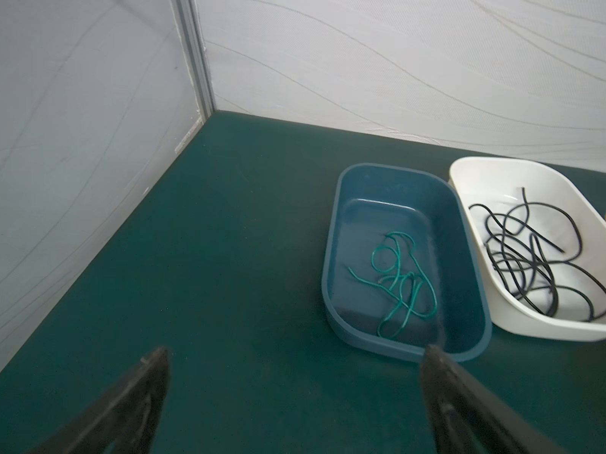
Question: I want the depth gap: how far behind the blue bin seen at (331, 252) is the spot at (241, 118)? Answer in centimetres.
Answer: 28.0 centimetres.

Question: I want the depth gap: how far behind the spot at (441, 32) is the spot at (541, 120)? Answer in centimetres.
Answer: 6.8 centimetres.

Question: I want the depth gap: how far behind the spot at (262, 16) is the spot at (243, 100)? Answer in centimetres.
Answer: 12.8 centimetres.

